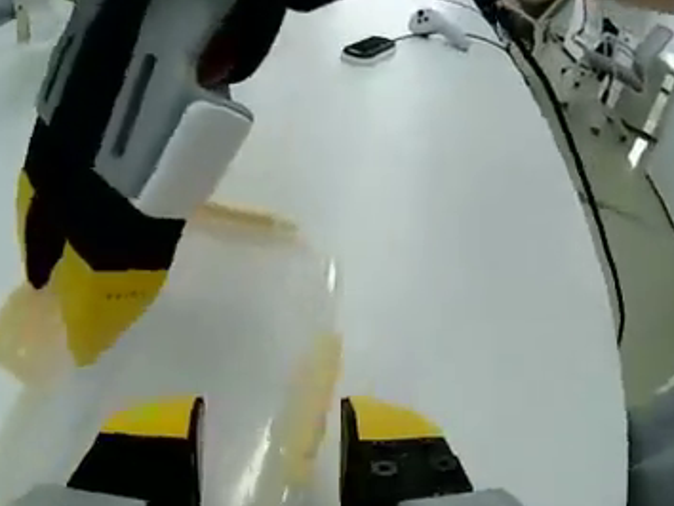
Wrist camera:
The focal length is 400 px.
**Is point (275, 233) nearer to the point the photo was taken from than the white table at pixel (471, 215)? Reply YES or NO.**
YES

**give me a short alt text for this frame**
A wrist camera view of a gripper over a see-through plastic item on a table, with another robot gripper at the left.

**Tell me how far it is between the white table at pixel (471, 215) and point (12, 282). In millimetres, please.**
Roughly 366 millimeters

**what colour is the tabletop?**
White

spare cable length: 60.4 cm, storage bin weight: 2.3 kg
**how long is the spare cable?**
The spare cable is 60.4 cm long.

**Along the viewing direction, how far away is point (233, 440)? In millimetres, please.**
Roughly 187 millimeters

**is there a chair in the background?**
Yes, there's a chair at the upper right.

